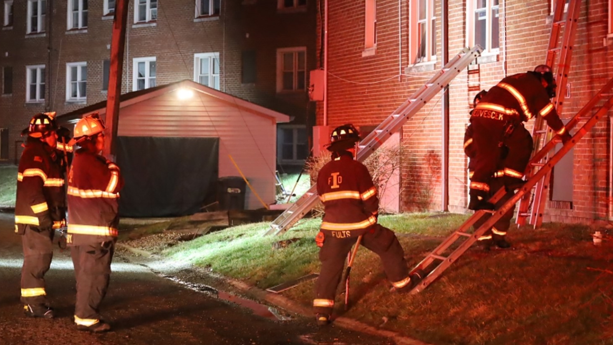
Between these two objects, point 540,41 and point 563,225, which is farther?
point 540,41

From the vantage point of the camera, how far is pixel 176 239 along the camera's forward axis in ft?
60.2

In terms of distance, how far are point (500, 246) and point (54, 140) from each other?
539cm

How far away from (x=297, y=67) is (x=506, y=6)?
827 inches

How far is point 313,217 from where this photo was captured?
1778cm

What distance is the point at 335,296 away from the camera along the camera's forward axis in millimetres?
9970

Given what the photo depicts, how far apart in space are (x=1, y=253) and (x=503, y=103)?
10440 mm

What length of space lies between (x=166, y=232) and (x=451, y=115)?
7023 mm

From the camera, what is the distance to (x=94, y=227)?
837 cm

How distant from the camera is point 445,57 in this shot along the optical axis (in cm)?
1761

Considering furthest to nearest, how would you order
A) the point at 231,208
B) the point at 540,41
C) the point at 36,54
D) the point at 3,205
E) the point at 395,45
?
the point at 36,54 > the point at 3,205 > the point at 231,208 > the point at 395,45 > the point at 540,41

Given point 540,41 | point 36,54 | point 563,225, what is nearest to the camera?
point 563,225

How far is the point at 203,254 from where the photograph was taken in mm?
15492

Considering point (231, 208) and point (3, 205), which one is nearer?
point (231, 208)

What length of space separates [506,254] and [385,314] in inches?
70.6

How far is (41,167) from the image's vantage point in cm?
911

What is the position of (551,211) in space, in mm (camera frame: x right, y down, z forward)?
(4338, 691, 15071)

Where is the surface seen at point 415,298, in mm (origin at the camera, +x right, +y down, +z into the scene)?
(1170, 1342, 9126)

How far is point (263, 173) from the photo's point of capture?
28.2m

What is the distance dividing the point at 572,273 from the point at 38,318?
557cm

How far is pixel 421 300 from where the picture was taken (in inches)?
356

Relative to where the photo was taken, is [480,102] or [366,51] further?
[366,51]

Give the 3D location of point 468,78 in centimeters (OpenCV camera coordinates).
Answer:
(326, -189, 1717)
